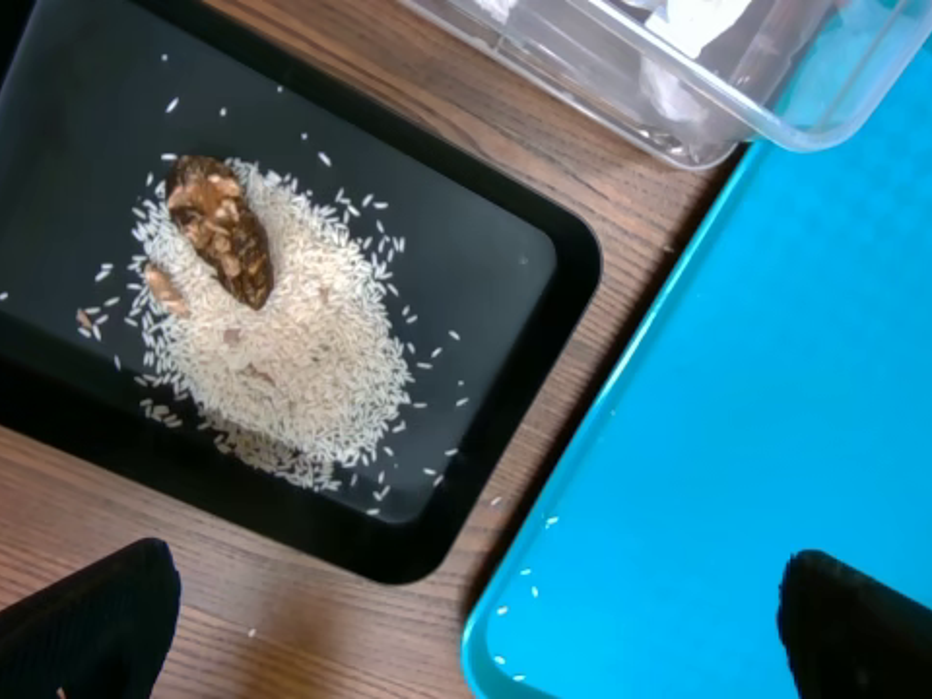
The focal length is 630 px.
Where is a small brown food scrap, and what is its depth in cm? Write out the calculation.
Location: (214, 216)
Edge pixels: (183, 158), (262, 305)
Apparent size = sqrt((262 - 183)^2 + (305 - 158)^2) = 167 px
Actual size: about 6.9 cm
Distance from the camera = focal length * actual size / apparent size = 630 * 6.9 / 167 = 26.0 cm
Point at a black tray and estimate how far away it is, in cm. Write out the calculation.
Location: (24, 133)
Edge pixels: (121, 472), (294, 59)
Apparent size = sqrt((294 - 121)^2 + (472 - 59)^2) = 448 px
Actual size: about 20.1 cm
Distance from the camera = focal length * actual size / apparent size = 630 * 20.1 / 448 = 28.3 cm
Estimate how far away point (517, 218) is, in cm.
29.4
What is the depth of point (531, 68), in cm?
27.8
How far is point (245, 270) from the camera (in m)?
0.258
